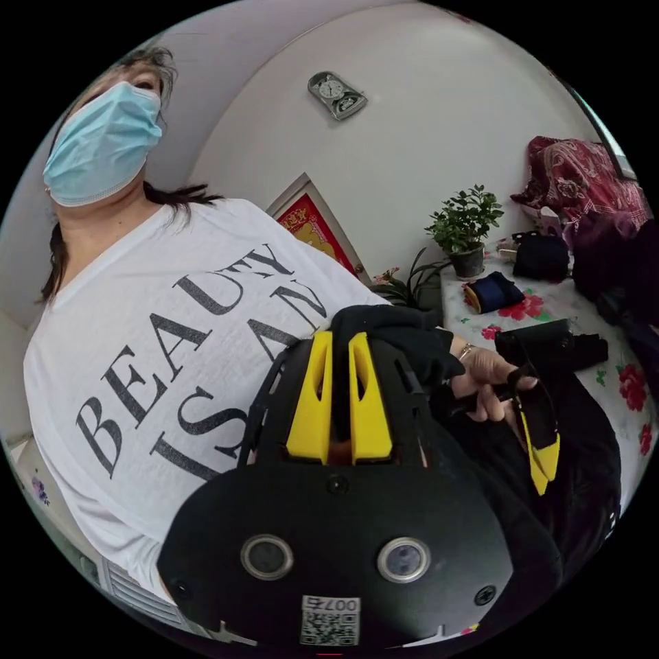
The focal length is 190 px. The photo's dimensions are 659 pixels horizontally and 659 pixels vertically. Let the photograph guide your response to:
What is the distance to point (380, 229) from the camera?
1583mm

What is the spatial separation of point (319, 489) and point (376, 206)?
75.90 inches

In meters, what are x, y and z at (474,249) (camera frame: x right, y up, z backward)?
(0.939, 0.563, -0.963)

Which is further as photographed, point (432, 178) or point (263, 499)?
point (432, 178)

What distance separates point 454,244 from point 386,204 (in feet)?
2.612

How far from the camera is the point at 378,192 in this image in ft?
4.586

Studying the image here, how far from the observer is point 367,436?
0.062 meters

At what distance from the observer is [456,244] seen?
0.991m

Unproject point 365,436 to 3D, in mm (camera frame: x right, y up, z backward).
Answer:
(13, -35, -62)

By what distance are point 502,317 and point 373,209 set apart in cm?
139.8

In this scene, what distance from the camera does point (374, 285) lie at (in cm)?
182.6

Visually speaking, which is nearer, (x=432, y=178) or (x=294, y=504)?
(x=294, y=504)

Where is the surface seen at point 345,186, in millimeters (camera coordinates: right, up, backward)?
(145, 1392, -1467)

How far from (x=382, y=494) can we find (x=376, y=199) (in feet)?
6.340

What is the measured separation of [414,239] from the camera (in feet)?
4.950

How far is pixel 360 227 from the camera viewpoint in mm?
1649

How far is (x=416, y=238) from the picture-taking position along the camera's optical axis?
149.7 cm

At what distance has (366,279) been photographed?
6.483 feet

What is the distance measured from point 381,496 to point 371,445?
0.065 ft

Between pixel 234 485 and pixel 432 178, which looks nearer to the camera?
pixel 234 485

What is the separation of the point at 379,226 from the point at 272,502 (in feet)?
6.308
